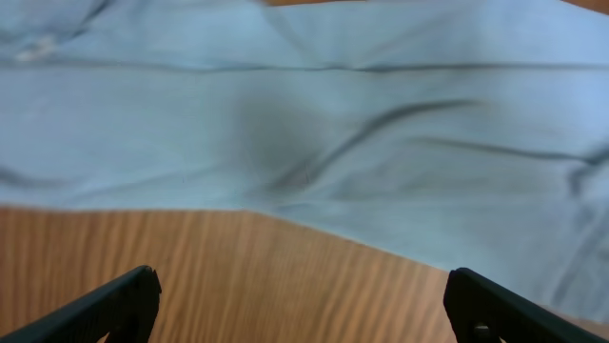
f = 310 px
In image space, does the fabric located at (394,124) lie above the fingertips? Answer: Yes.
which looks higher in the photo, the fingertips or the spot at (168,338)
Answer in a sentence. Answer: The fingertips are higher in the photo.
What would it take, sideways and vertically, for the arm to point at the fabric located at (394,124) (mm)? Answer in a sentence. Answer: That's 53 mm to the right and 21 mm up.
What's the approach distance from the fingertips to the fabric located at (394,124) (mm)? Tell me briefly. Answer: 103 mm from the fingertips.
